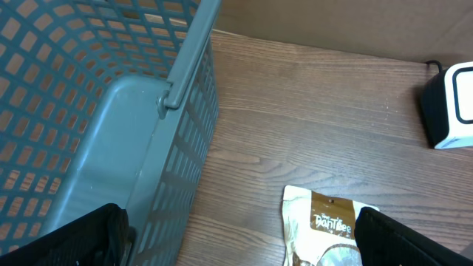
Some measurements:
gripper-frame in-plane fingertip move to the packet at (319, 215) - 13cm right and 20cm down
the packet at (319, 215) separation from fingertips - 31cm
